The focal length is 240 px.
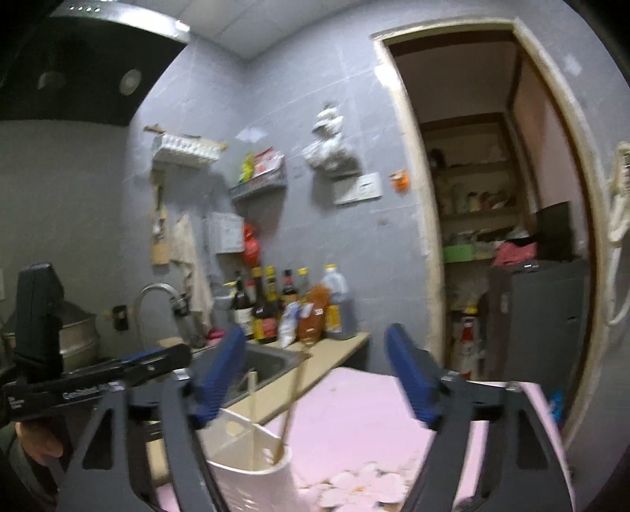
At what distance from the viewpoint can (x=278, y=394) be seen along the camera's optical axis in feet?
1.50

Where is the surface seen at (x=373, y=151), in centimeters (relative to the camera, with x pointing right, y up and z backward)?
(21.4, 38.9, -76.1)

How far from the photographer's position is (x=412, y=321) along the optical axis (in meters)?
0.74

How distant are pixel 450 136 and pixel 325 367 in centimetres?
207.7

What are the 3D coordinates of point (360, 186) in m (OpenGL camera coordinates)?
(0.164, 0.263, -0.793)

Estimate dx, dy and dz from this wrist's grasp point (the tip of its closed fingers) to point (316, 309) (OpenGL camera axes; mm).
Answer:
(13, -114, -648)

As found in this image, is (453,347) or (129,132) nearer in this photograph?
(129,132)

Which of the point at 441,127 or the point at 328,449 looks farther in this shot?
the point at 441,127

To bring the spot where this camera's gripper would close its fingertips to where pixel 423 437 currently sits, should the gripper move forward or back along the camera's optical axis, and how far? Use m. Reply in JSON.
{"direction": "forward", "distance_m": 0.130}

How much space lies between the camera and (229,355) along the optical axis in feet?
0.31

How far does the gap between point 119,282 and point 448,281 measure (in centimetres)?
206.4

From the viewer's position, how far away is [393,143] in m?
0.72

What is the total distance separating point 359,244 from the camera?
81.8 centimetres

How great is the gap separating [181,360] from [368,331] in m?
0.75

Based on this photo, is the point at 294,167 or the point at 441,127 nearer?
the point at 294,167

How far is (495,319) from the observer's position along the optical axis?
1.04 meters

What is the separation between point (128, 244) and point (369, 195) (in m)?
0.83

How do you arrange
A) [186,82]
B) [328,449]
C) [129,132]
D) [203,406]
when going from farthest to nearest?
1. [186,82]
2. [129,132]
3. [328,449]
4. [203,406]

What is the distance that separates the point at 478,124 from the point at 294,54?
5.323 ft

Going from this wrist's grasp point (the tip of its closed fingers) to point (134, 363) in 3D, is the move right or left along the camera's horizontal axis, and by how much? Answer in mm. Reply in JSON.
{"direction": "left", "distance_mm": 116}

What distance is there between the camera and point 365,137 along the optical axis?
0.77 metres

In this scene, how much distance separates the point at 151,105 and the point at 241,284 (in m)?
0.84

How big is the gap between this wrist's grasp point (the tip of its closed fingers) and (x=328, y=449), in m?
0.28

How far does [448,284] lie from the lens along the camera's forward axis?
5.728ft

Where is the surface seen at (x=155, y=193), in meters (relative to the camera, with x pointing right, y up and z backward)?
(-0.561, 0.246, -0.709)

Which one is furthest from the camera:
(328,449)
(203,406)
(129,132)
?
(129,132)

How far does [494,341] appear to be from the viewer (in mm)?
1049
